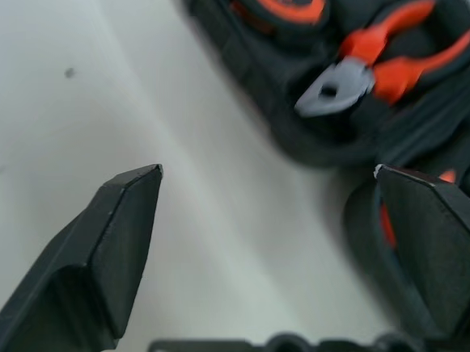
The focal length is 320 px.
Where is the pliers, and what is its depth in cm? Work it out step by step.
Pixel: (357, 77)
Edge pixels: (362, 29), (402, 97)
Apparent span = sqrt((402 - 362)^2 + (97 - 29)^2) = 79 px
Real span: about 4.1 cm
Distance = focal length * real span / apparent span = 320 * 4.1 / 79 = 16.6 cm
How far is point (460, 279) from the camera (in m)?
0.07
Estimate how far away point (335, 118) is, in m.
0.15
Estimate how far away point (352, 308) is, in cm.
13.7
